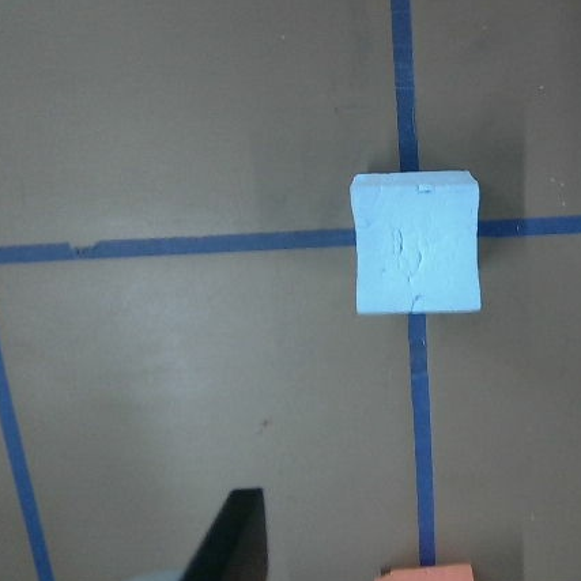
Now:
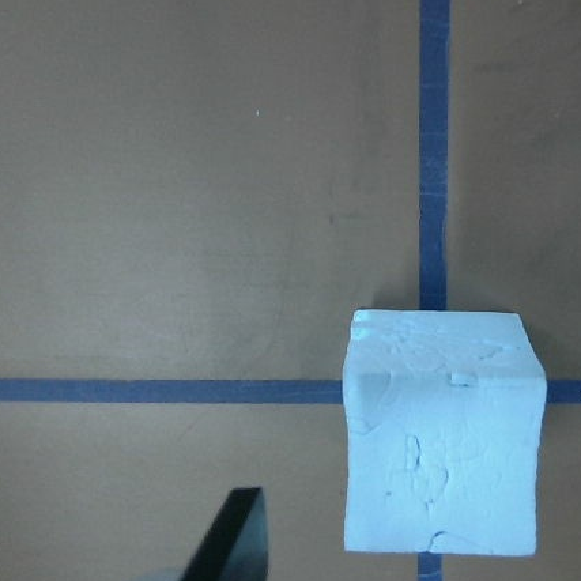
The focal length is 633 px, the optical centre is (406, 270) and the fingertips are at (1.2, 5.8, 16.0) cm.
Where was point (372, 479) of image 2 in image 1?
[372, 260]
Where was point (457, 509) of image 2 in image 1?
[429, 279]
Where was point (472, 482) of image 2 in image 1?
[437, 259]
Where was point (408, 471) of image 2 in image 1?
[395, 254]
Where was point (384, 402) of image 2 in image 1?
[377, 205]
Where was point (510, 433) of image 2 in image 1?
[459, 223]
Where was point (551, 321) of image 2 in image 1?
[492, 176]
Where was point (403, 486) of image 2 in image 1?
[392, 265]
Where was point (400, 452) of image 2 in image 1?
[389, 240]
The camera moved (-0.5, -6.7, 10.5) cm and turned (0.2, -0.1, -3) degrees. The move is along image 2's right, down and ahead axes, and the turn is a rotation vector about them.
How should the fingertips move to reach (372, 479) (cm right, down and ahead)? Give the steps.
Same point in image 1: (372, 260)
Lens distortion: small
Corrected for the turn = (372, 260) rotated by (-0.2, 0.1, 3) degrees = (374, 260)
Parallax in y = 260 - 479 = -219 px
Pixels from centre = 260 - 270 = -10 px
Depth = (focal length * move down - pixels from centre * move ahead) / parallax = (633 * (-6.7) - (-10) * 10.5) / (-219) = (-4241.1 - (-105)) / (-219) = -4136.1 / (-219) = 18.9 cm
Right of the camera = (x - centre x) * depth / focal length = (372 - 406) * 18.9 / 633 = -1.0 cm
Down from the camera = (y - centre y) * depth / focal length = (479 - 270) * 18.9 / 633 = 6.2 cm
From the fingertips = (right, down, depth) - fingertips = (-1.0, 6.2, 18.9) - (1.2, 5.8, 16.0) = (-2.2, 0.4, 2.9) cm
Would closing now pinch that exact spot? no
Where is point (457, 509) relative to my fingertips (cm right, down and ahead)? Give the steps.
Same point in image 1: (429, 279)
Lens distortion: small
Corrected for the turn = (429, 279) rotated by (-0.2, 0.1, 3) degrees = (430, 282)
Parallax in y = 282 - 509 = -227 px
Pixels from centre = 282 - 270 = 12 px
Depth = (focal length * move down - pixels from centre * move ahead) / parallax = (633 * (-6.7) - 12 * 10.5) / (-227) = (-4241.1 - 126) / (-227) = -4367.1 / (-227) = 19.2 cm
Right of the camera = (x - centre x) * depth / focal length = (457 - 406) * 19.2 / 633 = 1.5 cm
Down from the camera = (y - centre y) * depth / focal length = (509 - 270) * 19.2 / 633 = 7.2 cm
From the fingertips = (right, down, depth) - fingertips = (1.5, 7.2, 19.2) - (1.2, 5.8, 16.0) = (0.3, 1.4, 3.2) cm
Would closing now pinch that exact spot? no
